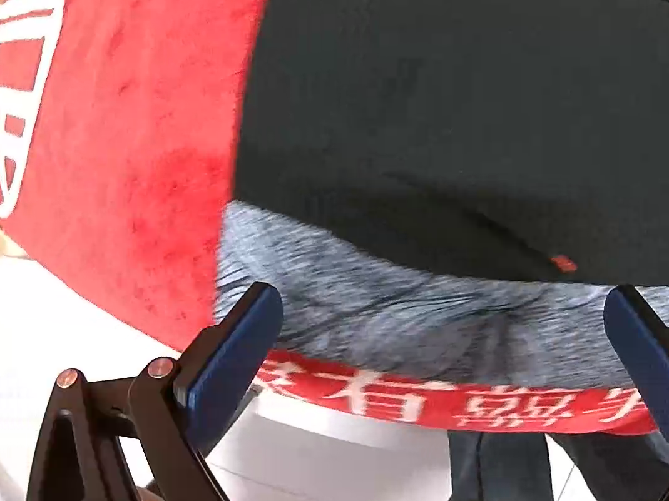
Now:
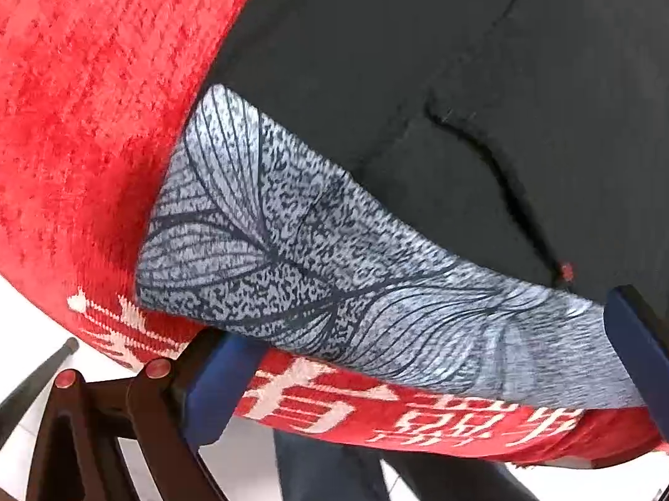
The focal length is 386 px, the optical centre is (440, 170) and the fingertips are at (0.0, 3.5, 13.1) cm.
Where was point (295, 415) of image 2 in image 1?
[384, 408]
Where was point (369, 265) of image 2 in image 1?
[362, 291]
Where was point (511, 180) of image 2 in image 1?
[462, 201]
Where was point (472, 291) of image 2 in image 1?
[453, 299]
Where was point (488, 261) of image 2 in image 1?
[463, 271]
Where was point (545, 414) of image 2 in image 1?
[624, 392]
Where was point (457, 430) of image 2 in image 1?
[532, 412]
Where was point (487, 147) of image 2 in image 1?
[423, 184]
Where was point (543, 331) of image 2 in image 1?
[550, 323]
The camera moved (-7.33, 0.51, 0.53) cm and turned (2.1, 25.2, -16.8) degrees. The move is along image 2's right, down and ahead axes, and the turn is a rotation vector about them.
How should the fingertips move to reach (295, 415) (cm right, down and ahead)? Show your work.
In image 1: (384, 408)
Lens distortion: large, but it has little effect on this depth
Without the rotation = (384, 408) rotated by (-2.1, -25.2, 16.8) degrees = (87, 426)
Disparity in x = 87 - 295 = -208 px
Pixels from centre = 87 - 440 = -353 px
Depth = (focal length · move right - pixels from centre · move ahead) / disparity = (386 · (-7.33) - (-353) · 0.53) / (-208) = (-2829.38 - (-187.09)) / (-208) = -2642.29 / (-208) = 12.7 cm
Right of the camera ≈ -6.0 cm
Down from the camera ≈ 10.1 cm
From the fingertips = (right, down, depth) - fingertips = (-6.0, 10.1, 12.7) - (0.0, 3.5, 13.1) = (-6.0, 6.6, -0.4) cm
Would closing now pinch that exact spot? no
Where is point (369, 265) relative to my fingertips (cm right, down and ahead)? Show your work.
In image 1: (362, 291)
Lens distortion: small
Without the rotation = (362, 291) rotated by (-2.1, -25.2, 16.8) degrees = (106, 274)
Disparity in x = 106 - 369 = -263 px
Pixels from centre = 106 - 440 = -334 px
Depth = (focal length · move right - pixels from centre · move ahead) / disparity = (386 · (-7.33) - (-334) · 0.53) / (-263) = (-2829.38 - (-177.02)) / (-263) = -2652.36 / (-263) = 10.1 cm
Right of the camera = (x - centre x) · depth / focal length = (369 - 440) · 10.1 / 386 = -1.9 cm
Down from the camera = (y - centre y) · depth / focal length = (265 - 170) · 10.1 / 386 = 2.5 cm
From the fingertips = (right, down, depth) - fingertips = (-1.9, 2.5, 10.1) - (0.0, 3.5, 13.1) = (-1.9, -1.0, -3.0) cm
Would closing now pinch that exact spot? maybe
